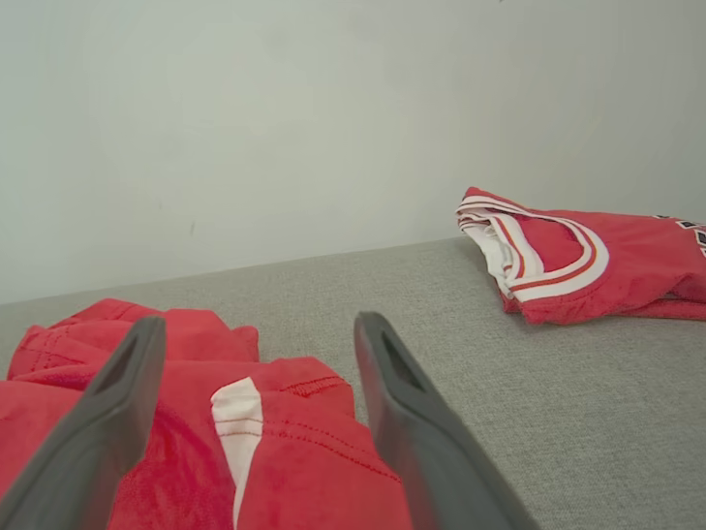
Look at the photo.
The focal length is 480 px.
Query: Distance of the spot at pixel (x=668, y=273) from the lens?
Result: 0.316m.
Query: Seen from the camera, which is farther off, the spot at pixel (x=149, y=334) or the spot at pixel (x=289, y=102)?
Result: The spot at pixel (x=289, y=102).
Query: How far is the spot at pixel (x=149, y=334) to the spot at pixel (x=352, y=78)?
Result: 0.512m.
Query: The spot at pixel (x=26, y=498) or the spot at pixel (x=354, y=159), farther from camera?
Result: The spot at pixel (x=354, y=159).
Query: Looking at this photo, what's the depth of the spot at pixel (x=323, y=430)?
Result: 0.185m.
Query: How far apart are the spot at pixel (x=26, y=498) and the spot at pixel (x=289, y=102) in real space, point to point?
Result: 0.545m.
